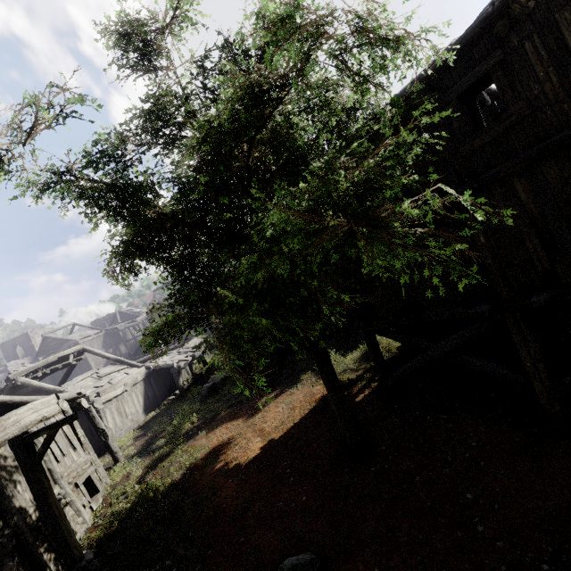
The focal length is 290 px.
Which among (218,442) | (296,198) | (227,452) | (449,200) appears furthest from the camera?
(218,442)

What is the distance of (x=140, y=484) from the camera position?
39.5 feet

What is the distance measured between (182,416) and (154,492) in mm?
5242

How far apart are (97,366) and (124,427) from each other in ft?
96.0

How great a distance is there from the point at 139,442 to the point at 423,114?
20122 mm

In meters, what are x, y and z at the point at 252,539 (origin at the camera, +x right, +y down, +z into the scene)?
(-0.86, 6.56, 7.38)

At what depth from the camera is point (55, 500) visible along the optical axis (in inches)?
289

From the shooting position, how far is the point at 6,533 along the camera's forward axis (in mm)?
7848

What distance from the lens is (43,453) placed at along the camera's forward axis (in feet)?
23.8

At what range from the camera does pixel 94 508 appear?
1135 cm

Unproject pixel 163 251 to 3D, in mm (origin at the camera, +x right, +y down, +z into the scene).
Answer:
(-3516, -992, 8242)

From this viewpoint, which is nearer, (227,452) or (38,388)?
(227,452)

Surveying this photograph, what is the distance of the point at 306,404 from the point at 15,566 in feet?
32.6

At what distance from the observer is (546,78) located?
5.26m

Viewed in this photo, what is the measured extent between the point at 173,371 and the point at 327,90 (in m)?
22.2

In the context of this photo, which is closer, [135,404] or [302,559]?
[302,559]

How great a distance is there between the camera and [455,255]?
24.2 feet

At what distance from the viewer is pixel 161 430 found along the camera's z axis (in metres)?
16.7

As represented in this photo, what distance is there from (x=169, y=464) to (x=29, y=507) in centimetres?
485

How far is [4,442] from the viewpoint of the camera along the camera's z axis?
9086 mm

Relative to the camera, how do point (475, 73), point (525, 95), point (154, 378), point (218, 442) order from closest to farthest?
point (525, 95)
point (475, 73)
point (218, 442)
point (154, 378)

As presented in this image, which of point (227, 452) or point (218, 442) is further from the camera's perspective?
point (218, 442)

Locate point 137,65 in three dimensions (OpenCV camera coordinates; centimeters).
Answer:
(-294, -438, 568)
